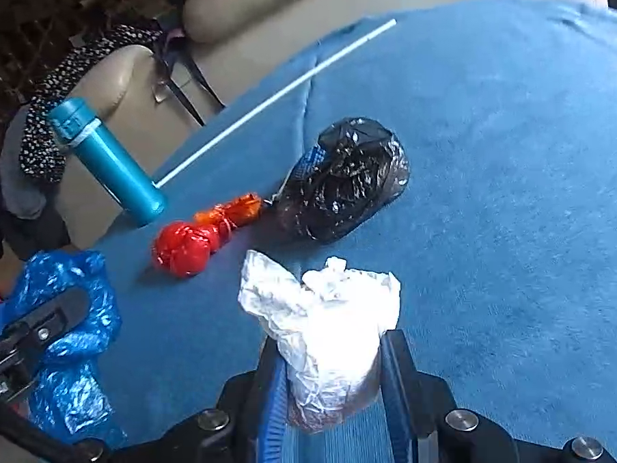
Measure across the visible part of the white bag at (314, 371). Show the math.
True span ≈ 5.1 cm
Endpoints: (310, 433), (321, 268)
Apparent span = √((321 − 310)² + (433 − 268)²) = 165 px
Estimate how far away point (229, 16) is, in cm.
77.3
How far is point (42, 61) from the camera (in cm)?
251.8
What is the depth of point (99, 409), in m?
0.227
